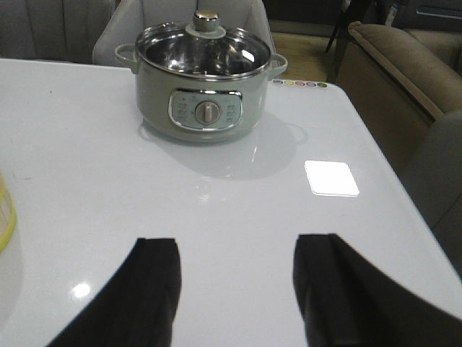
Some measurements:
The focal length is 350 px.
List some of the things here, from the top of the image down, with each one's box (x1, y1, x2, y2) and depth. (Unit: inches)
gray chair: [93, 0, 275, 67]; 36.1 in
gray chair: [0, 0, 116, 64]; 54.7 in
gray electric cooking pot: [115, 10, 287, 142]; 21.8 in
brown sofa: [335, 22, 462, 276]; 49.2 in
gray chair: [400, 109, 462, 278]; 33.3 in
white square: [305, 160, 359, 197]; 24.4 in

